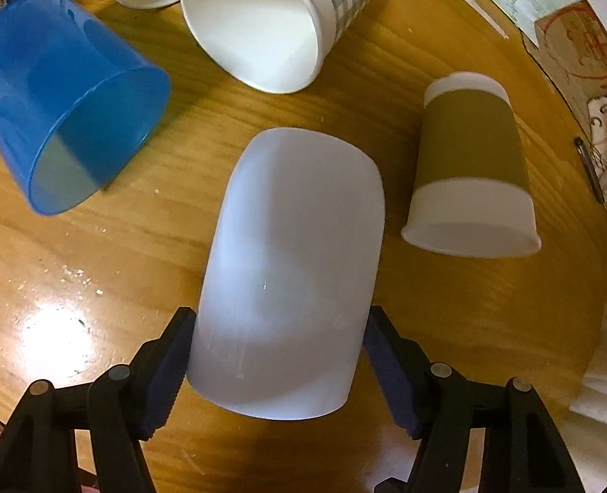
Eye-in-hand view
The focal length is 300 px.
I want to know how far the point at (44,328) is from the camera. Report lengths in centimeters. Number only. 10.8
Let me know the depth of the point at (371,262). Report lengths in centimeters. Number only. 10.1
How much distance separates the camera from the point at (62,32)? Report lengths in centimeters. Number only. 5.7
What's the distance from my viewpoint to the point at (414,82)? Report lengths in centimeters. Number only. 15.7
